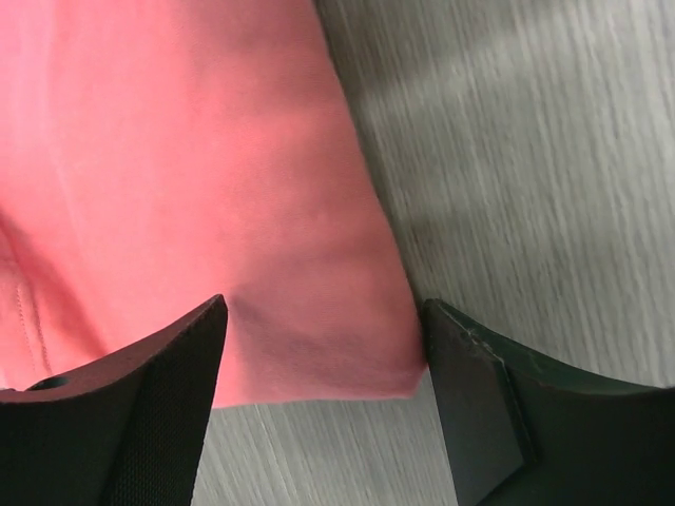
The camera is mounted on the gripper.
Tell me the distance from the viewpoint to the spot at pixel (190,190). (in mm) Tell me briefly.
Roughly 170 mm.
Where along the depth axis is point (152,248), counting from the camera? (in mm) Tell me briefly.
About 187 mm from the camera.
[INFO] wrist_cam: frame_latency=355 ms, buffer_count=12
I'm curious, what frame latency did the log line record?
The log recorded a frame latency of 355 ms.
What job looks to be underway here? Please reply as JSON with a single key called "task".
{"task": "grasping or folding a piece of fabric"}
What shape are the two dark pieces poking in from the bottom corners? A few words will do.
Angular, tapering to blunt tips
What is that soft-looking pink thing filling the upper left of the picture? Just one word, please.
Cloth
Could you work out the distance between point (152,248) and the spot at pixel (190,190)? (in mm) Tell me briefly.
37 mm
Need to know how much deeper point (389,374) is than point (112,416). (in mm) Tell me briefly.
Around 86 mm, I think.
